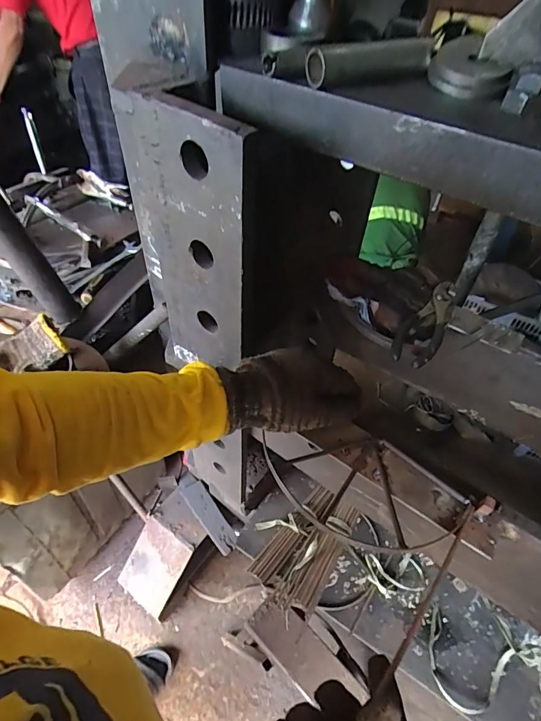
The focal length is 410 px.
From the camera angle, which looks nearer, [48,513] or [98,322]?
[98,322]

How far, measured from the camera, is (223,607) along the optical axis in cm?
117.6

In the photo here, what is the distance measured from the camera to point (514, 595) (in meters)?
0.487

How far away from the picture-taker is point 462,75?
13.49 inches

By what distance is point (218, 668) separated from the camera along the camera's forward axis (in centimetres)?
108.7

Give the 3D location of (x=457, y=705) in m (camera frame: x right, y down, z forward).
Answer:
(0.338, 0.623, 0.745)

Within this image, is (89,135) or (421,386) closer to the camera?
(421,386)

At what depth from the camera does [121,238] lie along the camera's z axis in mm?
927

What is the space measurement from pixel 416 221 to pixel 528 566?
147.3 centimetres

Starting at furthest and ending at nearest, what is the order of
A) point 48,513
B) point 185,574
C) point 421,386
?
point 185,574, point 48,513, point 421,386

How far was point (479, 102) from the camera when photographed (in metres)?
0.340

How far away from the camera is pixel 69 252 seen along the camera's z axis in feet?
2.878

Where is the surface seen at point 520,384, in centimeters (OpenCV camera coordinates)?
(36.7, 3.6, 60.4)

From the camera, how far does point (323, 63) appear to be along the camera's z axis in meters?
0.321

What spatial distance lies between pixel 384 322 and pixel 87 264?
633 mm

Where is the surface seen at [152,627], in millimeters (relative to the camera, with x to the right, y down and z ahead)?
(-326, 736, 1139)

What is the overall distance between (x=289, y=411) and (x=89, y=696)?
0.865 ft

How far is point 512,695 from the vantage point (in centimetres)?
76.9

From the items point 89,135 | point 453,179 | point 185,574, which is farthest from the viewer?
point 89,135

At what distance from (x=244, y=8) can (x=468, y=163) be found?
0.824ft

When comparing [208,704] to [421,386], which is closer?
[421,386]

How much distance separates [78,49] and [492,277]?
1795 millimetres

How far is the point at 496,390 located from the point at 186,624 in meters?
1.037
